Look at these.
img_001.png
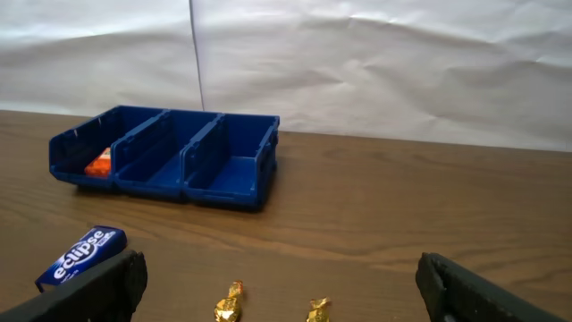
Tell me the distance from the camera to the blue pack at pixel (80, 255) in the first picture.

284 millimetres

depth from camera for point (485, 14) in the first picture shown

450 millimetres

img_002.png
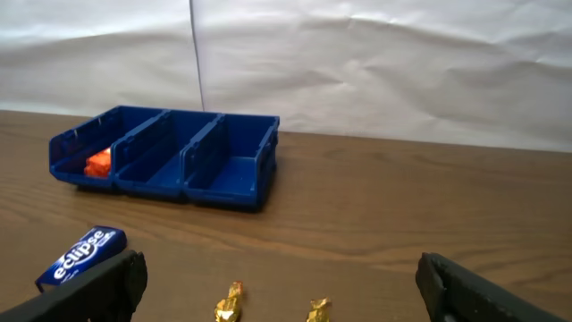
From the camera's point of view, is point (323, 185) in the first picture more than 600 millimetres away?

Nope

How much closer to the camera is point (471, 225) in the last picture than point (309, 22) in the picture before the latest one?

119 millimetres

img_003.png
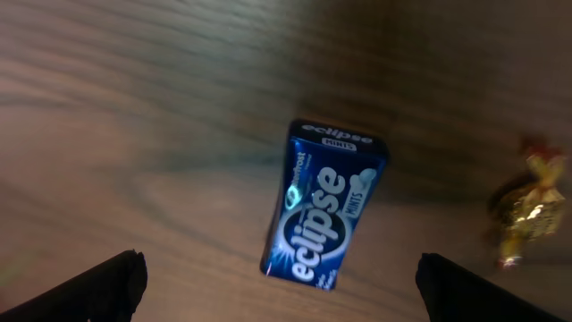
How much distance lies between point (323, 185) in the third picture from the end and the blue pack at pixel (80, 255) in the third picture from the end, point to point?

311 millimetres

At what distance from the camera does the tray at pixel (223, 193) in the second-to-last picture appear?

374 millimetres

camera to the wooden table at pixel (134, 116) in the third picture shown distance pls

135 millimetres

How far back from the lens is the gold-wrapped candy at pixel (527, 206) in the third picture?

126 millimetres

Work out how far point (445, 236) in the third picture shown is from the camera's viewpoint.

144 millimetres

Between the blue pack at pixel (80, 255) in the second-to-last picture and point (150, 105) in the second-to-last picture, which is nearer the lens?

The blue pack at pixel (80, 255) in the second-to-last picture

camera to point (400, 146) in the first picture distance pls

565 millimetres

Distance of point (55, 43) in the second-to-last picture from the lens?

595 millimetres

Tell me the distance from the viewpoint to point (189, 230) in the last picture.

163 millimetres

